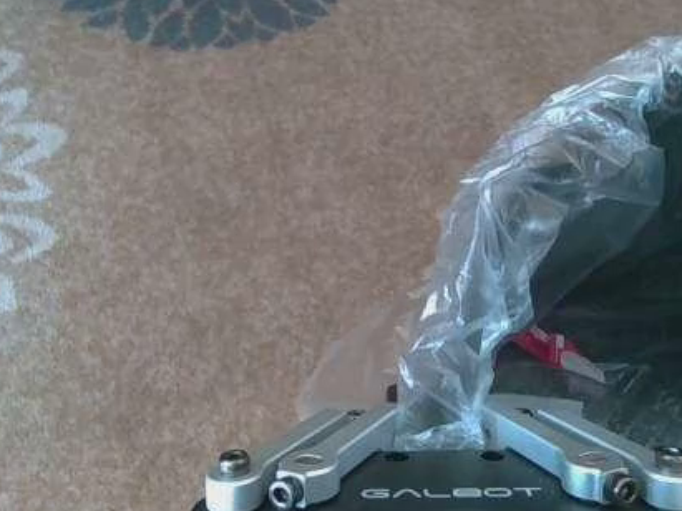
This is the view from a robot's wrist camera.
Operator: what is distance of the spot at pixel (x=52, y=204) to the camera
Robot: ~21.7 inches.
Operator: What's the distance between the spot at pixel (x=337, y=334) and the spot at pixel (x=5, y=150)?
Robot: ~12.7 inches.
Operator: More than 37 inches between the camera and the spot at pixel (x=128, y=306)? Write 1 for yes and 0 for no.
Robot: 0
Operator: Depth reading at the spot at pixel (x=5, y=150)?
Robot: ~22.5 inches.
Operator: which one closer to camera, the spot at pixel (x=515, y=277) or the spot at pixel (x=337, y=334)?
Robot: The spot at pixel (x=515, y=277).
